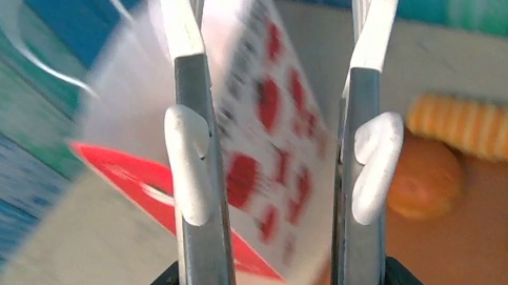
Estimate from the photo: is the round bun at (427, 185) more than 30 cm from the gripper's fingertips in a straight line? Write 1 for yes and 0 for no. 1
In the image, should the striped loaf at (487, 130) move up or down to reach the round bun? Down
To come in line with the stationary gripper, must the striped loaf move to the left? Write 1 for yes and 0 for no. 1
